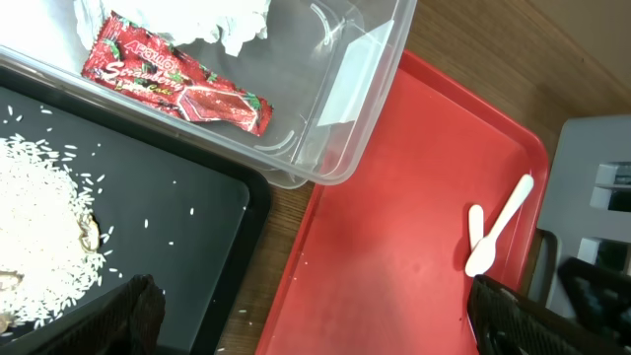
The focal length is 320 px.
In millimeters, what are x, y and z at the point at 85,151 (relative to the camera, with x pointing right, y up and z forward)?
(-169, 20, 232)

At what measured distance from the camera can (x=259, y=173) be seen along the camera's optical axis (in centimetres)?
26.8

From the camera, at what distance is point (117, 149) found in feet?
0.787

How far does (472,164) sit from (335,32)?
0.219 m

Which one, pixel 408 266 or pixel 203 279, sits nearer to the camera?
pixel 203 279

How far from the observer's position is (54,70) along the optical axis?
199 millimetres

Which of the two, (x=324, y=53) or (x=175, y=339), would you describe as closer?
(x=175, y=339)

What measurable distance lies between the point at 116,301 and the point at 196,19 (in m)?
0.225

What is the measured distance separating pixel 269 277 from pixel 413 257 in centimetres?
15.8

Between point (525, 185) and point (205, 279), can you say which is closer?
point (205, 279)

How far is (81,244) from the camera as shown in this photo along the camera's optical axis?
0.760ft

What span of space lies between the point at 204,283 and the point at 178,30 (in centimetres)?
20.1

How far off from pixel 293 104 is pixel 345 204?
0.354 feet

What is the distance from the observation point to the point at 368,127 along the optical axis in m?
0.207

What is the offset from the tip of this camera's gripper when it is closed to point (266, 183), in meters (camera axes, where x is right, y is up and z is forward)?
(-0.041, 0.029, 0.176)

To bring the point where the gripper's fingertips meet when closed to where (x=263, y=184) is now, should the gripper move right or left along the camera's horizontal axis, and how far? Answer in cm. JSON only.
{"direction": "left", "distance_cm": 4.3}

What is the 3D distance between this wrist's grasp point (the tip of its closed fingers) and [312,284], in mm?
217

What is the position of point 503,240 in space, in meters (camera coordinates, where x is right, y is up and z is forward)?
(0.235, -0.077, 0.398)

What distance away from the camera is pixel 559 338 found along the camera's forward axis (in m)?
0.060

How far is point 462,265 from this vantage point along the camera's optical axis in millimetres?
373

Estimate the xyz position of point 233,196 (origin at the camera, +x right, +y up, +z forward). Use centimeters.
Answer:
(-7.1, -1.5, 27.4)

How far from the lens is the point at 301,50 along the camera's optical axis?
292 mm

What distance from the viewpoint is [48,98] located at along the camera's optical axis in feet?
0.723

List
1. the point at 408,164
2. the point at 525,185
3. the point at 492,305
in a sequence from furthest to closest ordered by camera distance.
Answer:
the point at 525,185
the point at 408,164
the point at 492,305

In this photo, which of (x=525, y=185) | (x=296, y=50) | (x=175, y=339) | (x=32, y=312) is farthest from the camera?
(x=525, y=185)

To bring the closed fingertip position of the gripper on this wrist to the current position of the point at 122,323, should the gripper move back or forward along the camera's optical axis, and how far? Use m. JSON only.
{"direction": "back", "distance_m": 0.019}

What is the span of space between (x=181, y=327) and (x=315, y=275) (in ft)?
0.397
